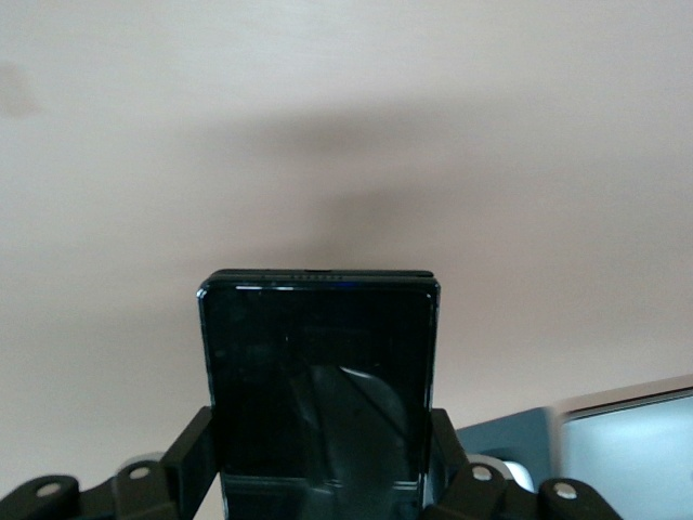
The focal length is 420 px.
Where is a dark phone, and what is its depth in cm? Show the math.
Location: (321, 354)
Edges: (211, 394), (430, 394)
Size in the image = 430 - 211 = 219 px
Physical size ≈ 6.9 cm
Depth = focal length * physical size / size in the image = 420 * 6.9 / 219 = 13.2 cm
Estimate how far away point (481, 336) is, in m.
0.366
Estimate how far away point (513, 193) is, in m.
0.314
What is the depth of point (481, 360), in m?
0.377
